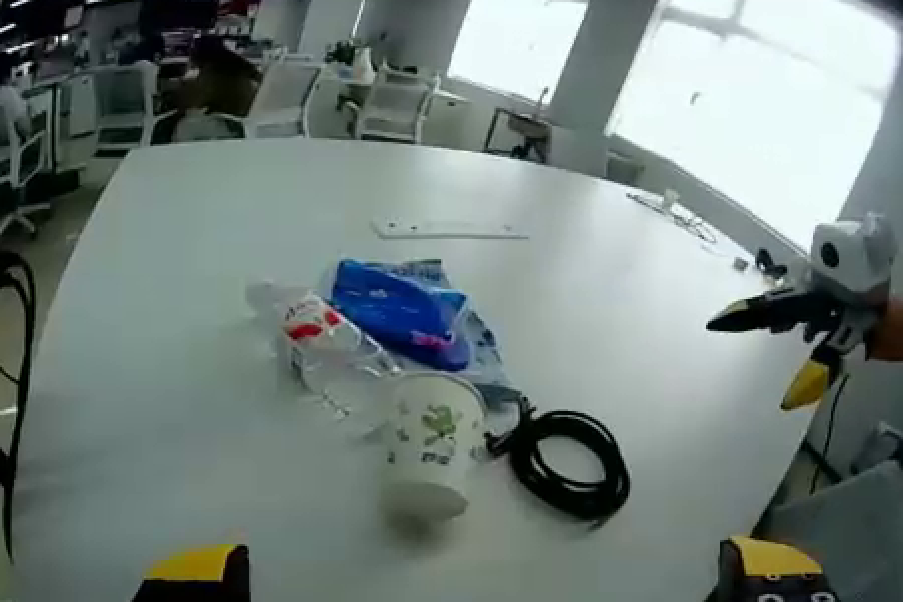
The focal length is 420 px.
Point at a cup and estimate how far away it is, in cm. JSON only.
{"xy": [435, 433], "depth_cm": 25.1}
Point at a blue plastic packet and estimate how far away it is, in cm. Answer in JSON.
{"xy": [413, 317], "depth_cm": 38.4}
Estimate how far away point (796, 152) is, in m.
1.702
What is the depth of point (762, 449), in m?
0.454
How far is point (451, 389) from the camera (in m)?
0.276
